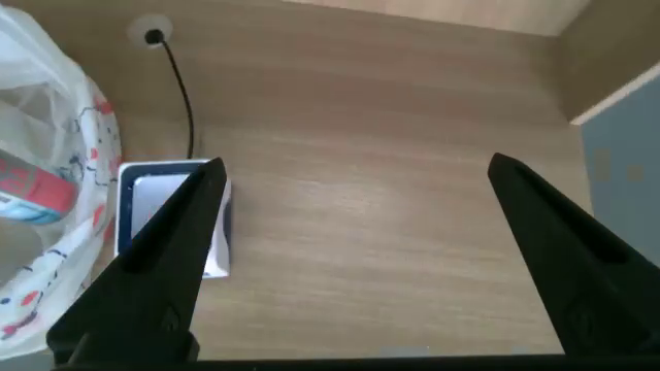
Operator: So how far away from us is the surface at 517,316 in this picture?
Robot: 13.6 inches
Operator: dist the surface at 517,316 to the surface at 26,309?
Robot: 18.2 inches
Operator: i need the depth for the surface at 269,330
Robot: 12.8 inches
